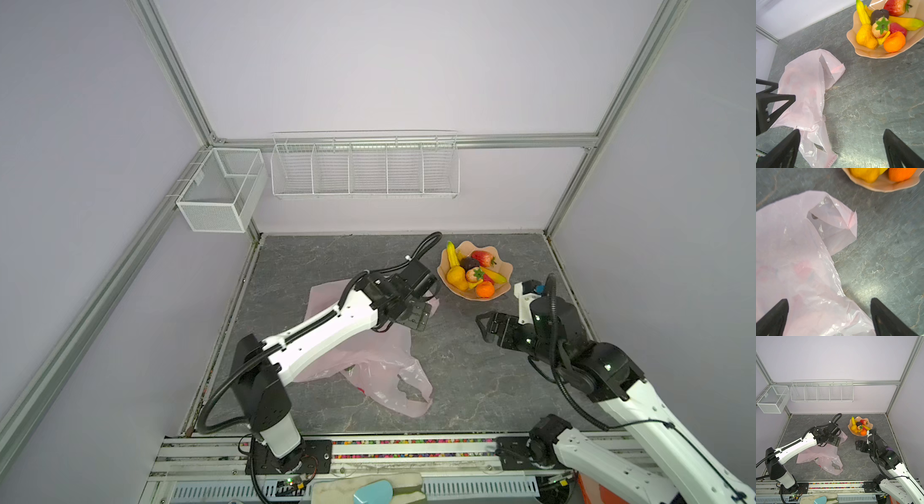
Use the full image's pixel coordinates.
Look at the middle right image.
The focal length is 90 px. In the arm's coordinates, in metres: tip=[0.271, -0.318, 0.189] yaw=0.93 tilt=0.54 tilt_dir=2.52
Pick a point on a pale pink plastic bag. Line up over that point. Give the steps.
Pale pink plastic bag: at (772, 262)
Going straight down, the gripper lands at: (827, 273)
Gap right in the image: about -0.157 m
Gap up in the image: about 0.031 m
Image right, in the arm's axes = (cos(yaw), sin(yaw)) = (cos(0.93), sin(0.93)) = (0.598, 0.802)
Image up, in the arm's axes = (-sin(yaw), cos(yaw)) = (-0.802, 0.598)
Move = gap right * image right + gap up * image up = -0.157 * (0.598, 0.802) + 0.031 * (-0.802, 0.598) = (-0.119, -0.107) m
Target = tip + move = (0.271, -0.318) + (-0.119, -0.107) = (0.152, -0.425) m
Distance to move = sqrt((-0.119)^2 + (-0.107)^2) = 0.160 m
Already lined up (within 0.02 m)? 0.160 >= 0.02, so no
